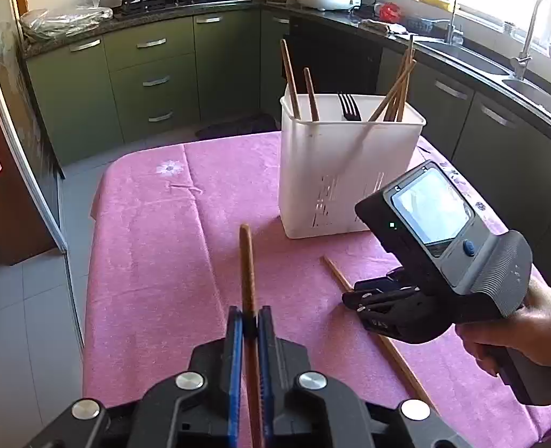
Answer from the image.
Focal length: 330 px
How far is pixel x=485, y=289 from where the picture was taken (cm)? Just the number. 16.2
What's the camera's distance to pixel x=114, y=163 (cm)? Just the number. 49.6
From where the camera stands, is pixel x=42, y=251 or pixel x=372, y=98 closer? pixel x=372, y=98
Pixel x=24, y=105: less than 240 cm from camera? yes
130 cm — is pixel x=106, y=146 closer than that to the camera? no
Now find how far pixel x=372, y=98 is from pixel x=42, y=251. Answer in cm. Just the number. 146.1
